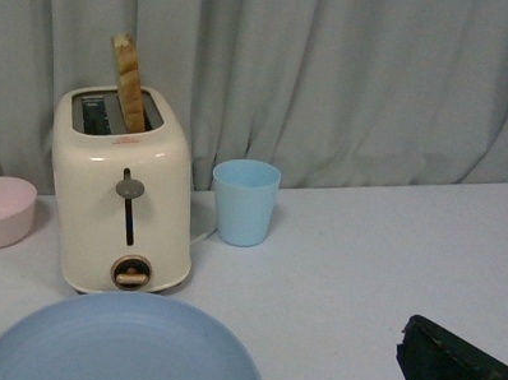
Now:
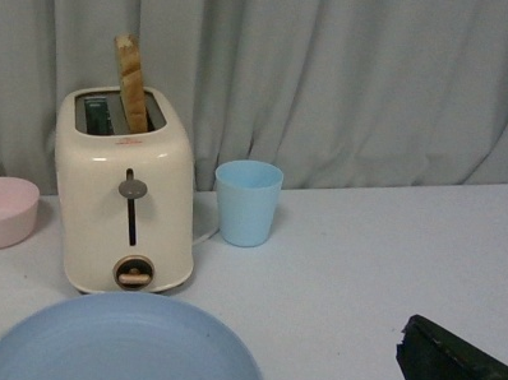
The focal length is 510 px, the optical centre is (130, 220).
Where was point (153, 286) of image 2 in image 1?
[151, 286]
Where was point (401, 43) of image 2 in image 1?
[398, 42]
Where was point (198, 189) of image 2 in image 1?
[195, 188]
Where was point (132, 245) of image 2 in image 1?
[129, 245]
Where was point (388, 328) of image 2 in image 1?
[386, 327]
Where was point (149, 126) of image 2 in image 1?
[147, 126]
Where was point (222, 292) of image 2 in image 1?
[220, 292]
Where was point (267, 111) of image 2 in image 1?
[265, 110]
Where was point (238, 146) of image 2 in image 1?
[235, 145]
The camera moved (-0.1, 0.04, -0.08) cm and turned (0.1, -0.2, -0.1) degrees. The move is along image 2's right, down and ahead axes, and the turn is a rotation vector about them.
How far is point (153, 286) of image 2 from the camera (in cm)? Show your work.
Match in image 1: (151, 286)
Lens distortion: small
With the camera's turn undone = (151, 286) rotated by (-0.1, 0.2, 0.1) degrees = (153, 287)
Shift in y = 287 - 286 = 1 px, too small to triangulate
Depth by eye ~ 51.0 cm
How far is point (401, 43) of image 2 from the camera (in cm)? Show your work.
Match in image 1: (398, 42)
Lens distortion: small
With the camera's turn undone = (398, 42) rotated by (-0.1, 0.2, 0.1) degrees = (400, 43)
Shift in x = 400 - 401 = -1 px, too small to triangulate
Depth by eye ~ 59.5 cm
